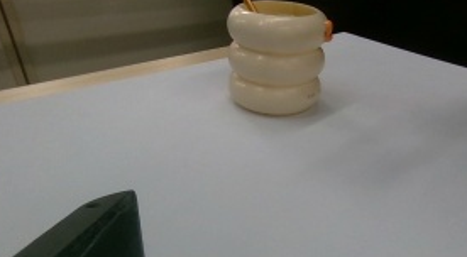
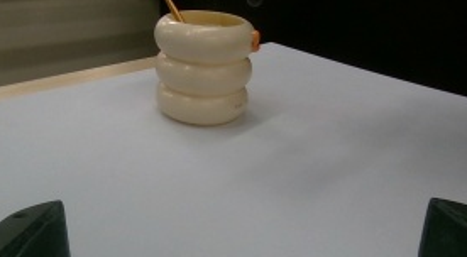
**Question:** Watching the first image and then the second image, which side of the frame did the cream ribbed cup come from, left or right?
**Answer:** Right.

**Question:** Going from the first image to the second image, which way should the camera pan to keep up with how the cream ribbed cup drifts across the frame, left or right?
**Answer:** Left.

